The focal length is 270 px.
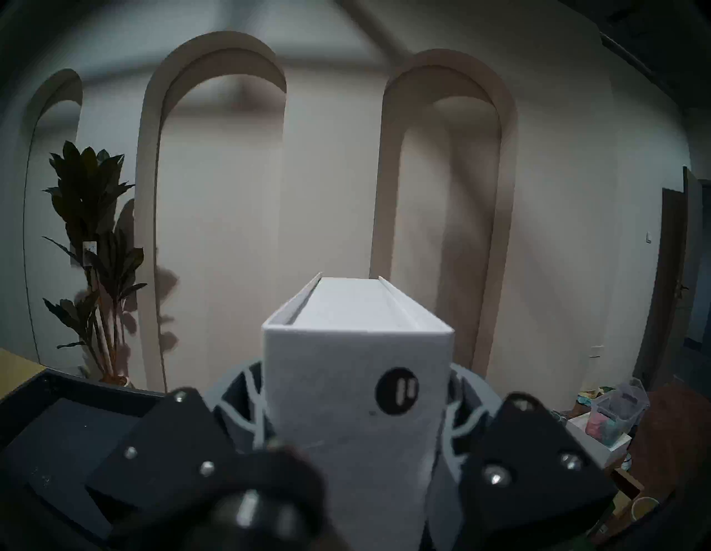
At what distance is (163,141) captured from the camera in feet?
4.67

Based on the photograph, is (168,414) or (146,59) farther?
(146,59)

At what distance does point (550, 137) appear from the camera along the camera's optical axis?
1.39m

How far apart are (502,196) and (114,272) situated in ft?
7.34

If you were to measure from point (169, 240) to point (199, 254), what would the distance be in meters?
0.21

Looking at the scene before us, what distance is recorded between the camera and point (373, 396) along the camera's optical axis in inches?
2.84

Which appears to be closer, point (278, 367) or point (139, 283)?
point (278, 367)

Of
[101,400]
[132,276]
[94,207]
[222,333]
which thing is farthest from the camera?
[222,333]

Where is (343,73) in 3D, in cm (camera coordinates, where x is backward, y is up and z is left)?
(-127.2, 103.9, 4.4)

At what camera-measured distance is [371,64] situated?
4.176ft

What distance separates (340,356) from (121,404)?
53.2 centimetres

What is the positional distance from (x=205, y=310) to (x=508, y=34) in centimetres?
250.1

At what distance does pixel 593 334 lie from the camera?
1.62m

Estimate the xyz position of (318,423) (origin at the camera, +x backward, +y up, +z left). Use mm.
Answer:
(-72, -41, 9)

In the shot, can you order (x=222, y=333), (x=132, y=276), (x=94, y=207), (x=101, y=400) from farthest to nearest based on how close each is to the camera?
(x=222, y=333) > (x=132, y=276) > (x=94, y=207) > (x=101, y=400)

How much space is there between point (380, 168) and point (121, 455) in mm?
1660

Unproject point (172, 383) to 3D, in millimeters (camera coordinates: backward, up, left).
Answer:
(-1672, -712, 1203)

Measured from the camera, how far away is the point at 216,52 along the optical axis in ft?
4.43

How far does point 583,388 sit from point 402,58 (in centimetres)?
275.5

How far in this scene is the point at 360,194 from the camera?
138.1 cm

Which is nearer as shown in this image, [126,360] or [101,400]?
[101,400]

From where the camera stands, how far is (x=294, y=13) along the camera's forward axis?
119.1 cm

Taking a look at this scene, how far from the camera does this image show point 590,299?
5.169 feet
